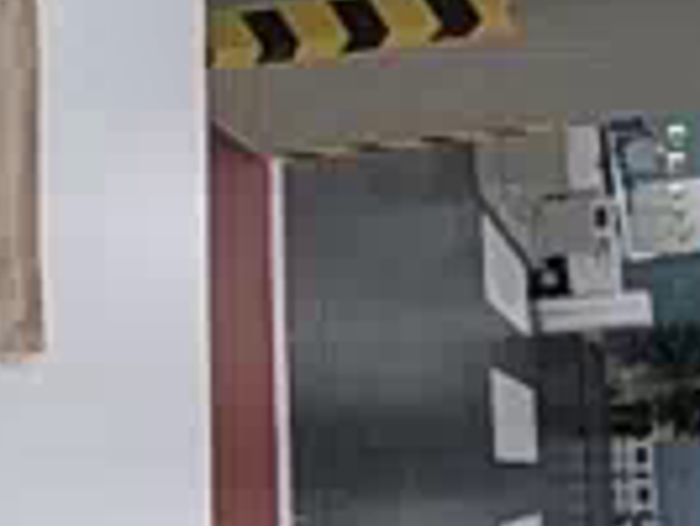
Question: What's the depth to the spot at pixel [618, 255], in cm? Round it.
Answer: ~936 centimetres

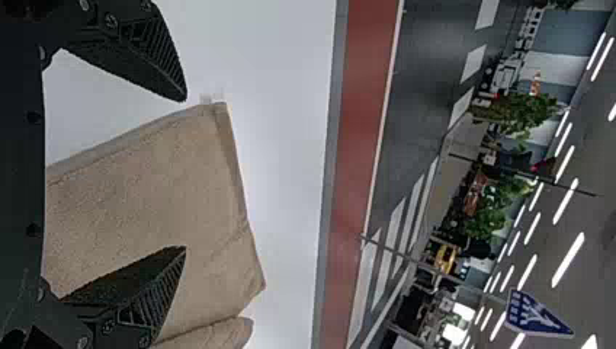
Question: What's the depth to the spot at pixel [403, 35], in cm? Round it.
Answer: ~288 centimetres

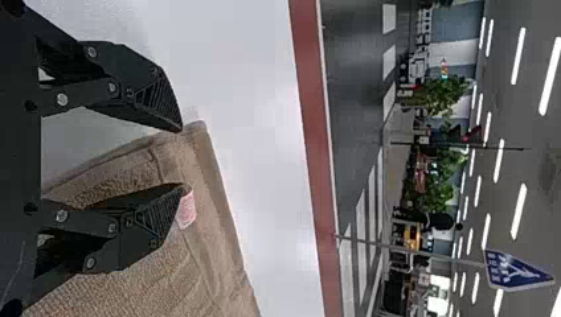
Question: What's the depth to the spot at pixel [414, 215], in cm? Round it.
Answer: ~785 centimetres

